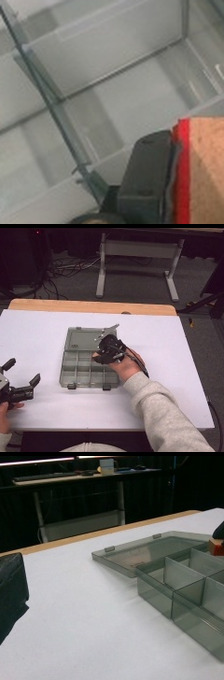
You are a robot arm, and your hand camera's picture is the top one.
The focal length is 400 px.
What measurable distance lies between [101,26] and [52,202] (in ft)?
0.21

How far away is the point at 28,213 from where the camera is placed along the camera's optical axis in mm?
127

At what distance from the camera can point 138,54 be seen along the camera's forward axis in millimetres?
173

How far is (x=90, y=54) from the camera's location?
158mm

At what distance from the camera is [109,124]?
0.556 feet

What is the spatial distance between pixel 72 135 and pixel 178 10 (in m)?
0.07

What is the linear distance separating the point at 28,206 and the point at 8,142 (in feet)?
0.19

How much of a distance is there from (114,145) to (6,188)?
0.05 meters

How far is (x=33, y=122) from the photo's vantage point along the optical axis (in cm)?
17.5

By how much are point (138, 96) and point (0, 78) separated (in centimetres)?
5.5

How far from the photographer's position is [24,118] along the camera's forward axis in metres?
0.18

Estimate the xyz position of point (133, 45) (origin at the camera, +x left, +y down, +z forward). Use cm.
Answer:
(-0.9, -2.7, 16.5)

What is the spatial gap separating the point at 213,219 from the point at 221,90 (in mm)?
90

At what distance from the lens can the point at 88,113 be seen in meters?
0.17

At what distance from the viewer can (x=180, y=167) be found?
3.50 inches

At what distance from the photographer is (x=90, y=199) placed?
145mm

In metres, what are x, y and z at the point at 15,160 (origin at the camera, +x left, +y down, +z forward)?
(0.038, 0.020, 0.171)

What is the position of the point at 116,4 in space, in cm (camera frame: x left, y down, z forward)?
(-0.2, -3.6, 14.1)
